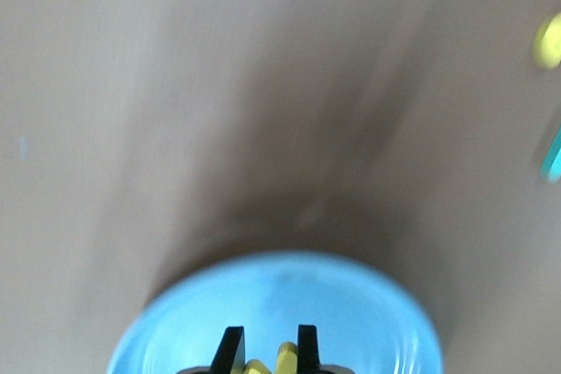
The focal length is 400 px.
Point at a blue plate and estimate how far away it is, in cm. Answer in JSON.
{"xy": [376, 333], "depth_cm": 24.1}
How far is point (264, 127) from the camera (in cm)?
20.0
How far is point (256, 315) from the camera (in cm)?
22.9
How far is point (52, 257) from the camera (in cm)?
21.1
